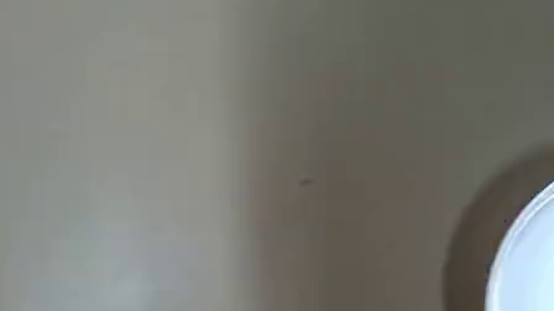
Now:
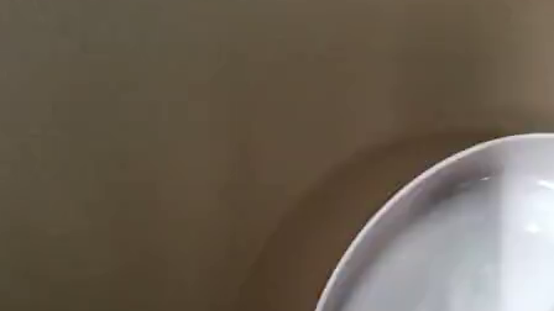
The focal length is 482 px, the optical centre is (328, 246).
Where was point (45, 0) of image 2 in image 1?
[414, 104]
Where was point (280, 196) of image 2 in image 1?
[510, 200]
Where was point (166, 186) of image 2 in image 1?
[456, 193]
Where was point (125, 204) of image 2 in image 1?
[437, 201]
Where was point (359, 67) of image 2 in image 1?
out of view
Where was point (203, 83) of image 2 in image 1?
[480, 142]
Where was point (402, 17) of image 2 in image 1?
out of view
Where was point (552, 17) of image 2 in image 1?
out of view
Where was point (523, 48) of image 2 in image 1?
out of view
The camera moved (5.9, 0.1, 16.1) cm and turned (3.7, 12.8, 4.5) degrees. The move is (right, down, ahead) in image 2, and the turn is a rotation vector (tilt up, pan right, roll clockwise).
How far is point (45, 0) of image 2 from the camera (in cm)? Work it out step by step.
Match in image 1: (414, 104)
Lens distortion: small
Corrected for the turn = (414, 104) rotated by (-3.7, -12.8, -4.5) degrees = (295, 137)
Parallax in x = 295 - 45 = 250 px
Pixels from centre = 295 - 328 = -33 px
Depth = (focal length * move right - pixels from centre * move ahead) / parallax = (482 * 5.9 - (-33) * 16.1) / 250 = (2843.8 - (-531.3)) / 250 = 3375.1 / 250 = 13.5 cm
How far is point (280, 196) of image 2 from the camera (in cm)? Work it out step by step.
Match in image 1: (510, 200)
Lens distortion: small
Corrected for the turn = (510, 200) rotated by (-3.7, -12.8, -4.5) degrees = (392, 224)
Parallax in x = 392 - 280 = 112 px
Pixels from centre = 392 - 328 = 64 px
Depth = (focal length * move right - pixels from centre * move ahead) / parallax = (482 * 5.9 - 64 * 16.1) / 112 = (2843.8 - 1030.4) / 112 = 1813.4 / 112 = 16.2 cm
